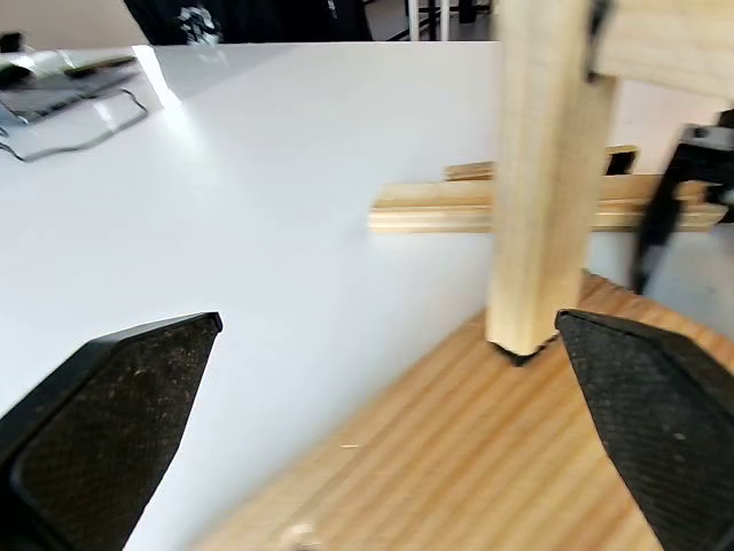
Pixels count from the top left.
Prompt: From the camera, how far is point [145, 348]?
Options: 10.0 centimeters | 6.9 centimeters
Response: 6.9 centimeters

Prompt: How far does the camera sit from point [552, 514]?
Options: 24.6 centimeters | 6.6 centimeters | 3.4 centimeters | 12.7 centimeters
Response: 12.7 centimeters

Prompt: Where along the depth axis is point [649, 338], counting from the camera?
Options: 6.5 centimeters | 9.9 centimeters
Response: 6.5 centimeters

